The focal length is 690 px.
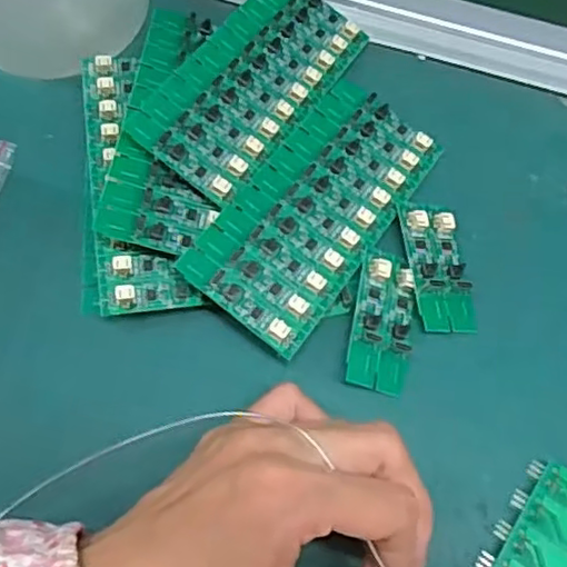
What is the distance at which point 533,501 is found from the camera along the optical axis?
28.5 centimetres

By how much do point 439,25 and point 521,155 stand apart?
0.296 ft

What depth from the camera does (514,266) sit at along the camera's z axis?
1.073ft

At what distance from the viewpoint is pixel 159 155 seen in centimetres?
30.5

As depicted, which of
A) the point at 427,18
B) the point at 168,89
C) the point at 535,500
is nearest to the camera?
the point at 535,500

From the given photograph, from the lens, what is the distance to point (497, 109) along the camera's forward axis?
0.362 meters

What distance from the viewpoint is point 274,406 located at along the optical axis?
0.277m

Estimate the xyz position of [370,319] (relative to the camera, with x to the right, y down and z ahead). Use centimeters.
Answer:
(3.7, 1.5, 30.4)

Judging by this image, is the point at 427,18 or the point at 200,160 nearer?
the point at 200,160

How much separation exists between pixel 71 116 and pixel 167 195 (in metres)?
0.088

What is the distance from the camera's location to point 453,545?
0.280m

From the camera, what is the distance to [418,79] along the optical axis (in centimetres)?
36.5

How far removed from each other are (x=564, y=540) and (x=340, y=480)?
0.363 ft

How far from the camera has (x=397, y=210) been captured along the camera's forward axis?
1.068ft

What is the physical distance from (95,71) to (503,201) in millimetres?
212

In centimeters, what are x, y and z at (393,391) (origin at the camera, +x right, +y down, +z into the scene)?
(4.6, 4.5, 30.0)

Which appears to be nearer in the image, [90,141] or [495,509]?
[495,509]

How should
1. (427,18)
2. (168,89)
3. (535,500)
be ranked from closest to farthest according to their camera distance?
1. (535,500)
2. (168,89)
3. (427,18)

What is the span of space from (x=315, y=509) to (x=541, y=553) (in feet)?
0.363

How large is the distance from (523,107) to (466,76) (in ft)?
0.110

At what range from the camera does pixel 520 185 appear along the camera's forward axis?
344 millimetres

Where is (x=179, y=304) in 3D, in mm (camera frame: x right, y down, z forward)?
(-46, 9, 303)
